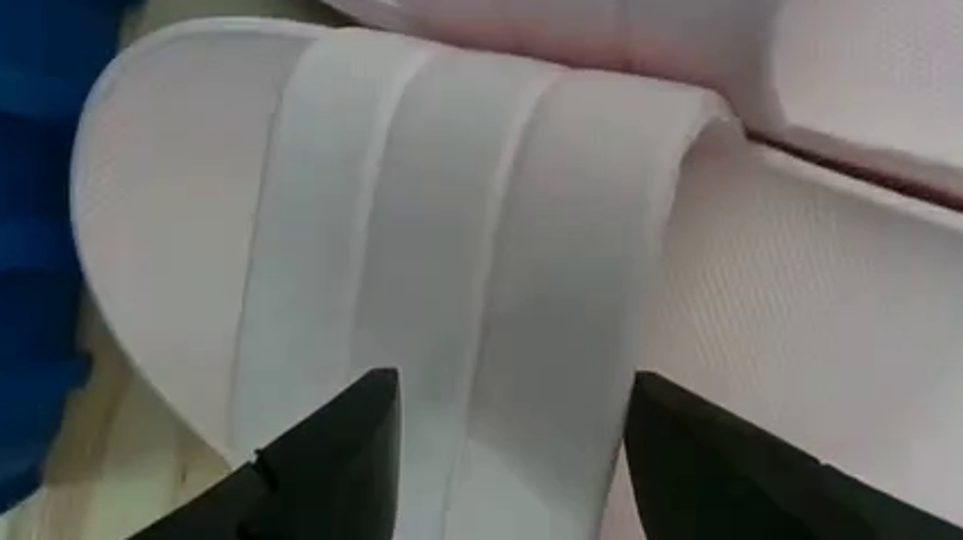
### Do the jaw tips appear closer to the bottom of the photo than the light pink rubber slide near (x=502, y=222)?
Yes.

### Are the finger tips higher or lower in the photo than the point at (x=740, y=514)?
The finger tips are higher in the photo.

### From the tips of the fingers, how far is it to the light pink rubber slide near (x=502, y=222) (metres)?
0.027 metres, roughly.

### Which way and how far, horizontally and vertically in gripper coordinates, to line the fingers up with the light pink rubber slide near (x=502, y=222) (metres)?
It's 0.002 metres left and 0.025 metres up in the gripper's frame.

